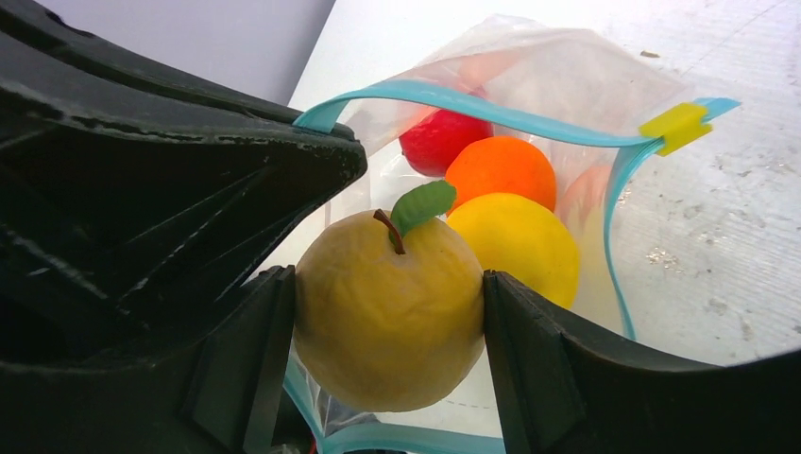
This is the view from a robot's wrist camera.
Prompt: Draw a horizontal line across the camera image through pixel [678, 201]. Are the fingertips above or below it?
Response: In the camera image, the fingertips are below pixel [678, 201].

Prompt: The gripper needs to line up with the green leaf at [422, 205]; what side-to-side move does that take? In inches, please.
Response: My estimate is 0.5 inches right.

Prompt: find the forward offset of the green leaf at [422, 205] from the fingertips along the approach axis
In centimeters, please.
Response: About 1.1 centimeters, forward only.

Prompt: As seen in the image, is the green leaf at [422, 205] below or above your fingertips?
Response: The green leaf at [422, 205] appears above the fingertips in the image.

